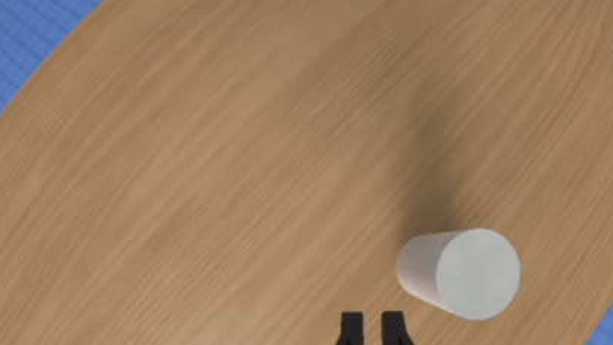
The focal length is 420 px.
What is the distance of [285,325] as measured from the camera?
19.6 cm

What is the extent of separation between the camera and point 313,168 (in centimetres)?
21.0

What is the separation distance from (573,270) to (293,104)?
18.3 centimetres

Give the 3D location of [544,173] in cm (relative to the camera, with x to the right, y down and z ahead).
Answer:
(13.3, 0.0, 20.8)

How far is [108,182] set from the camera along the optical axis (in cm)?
21.0

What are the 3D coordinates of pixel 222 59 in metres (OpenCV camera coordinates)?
(-0.046, -0.062, 0.221)

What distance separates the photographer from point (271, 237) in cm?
20.4

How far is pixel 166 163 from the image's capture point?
0.211 metres

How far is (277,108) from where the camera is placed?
215 mm

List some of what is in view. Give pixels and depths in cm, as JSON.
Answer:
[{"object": "cylinder", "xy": [461, 271], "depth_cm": 13.2}]

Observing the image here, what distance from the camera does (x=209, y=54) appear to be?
222mm

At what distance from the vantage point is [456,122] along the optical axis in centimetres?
21.3
